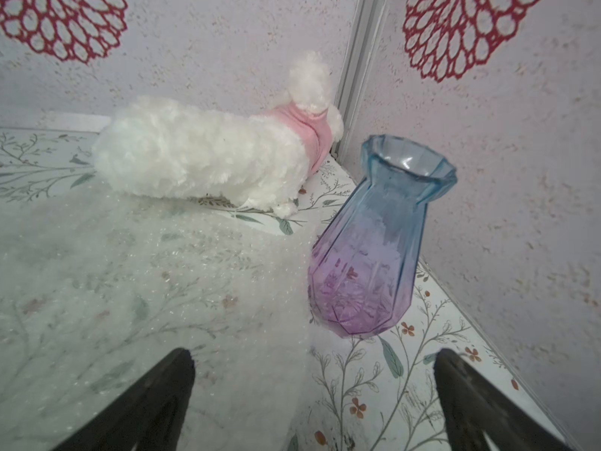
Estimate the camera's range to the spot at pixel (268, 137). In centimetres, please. 25.4 centimetres from the camera.
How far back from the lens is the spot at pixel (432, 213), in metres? It's about 0.374 metres away.
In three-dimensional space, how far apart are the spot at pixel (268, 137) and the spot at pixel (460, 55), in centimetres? Looks like 27.7 centimetres.
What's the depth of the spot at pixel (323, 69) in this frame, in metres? Approximately 0.262 metres.
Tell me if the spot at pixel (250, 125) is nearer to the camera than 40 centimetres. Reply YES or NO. YES
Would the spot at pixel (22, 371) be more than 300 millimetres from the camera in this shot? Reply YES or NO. NO
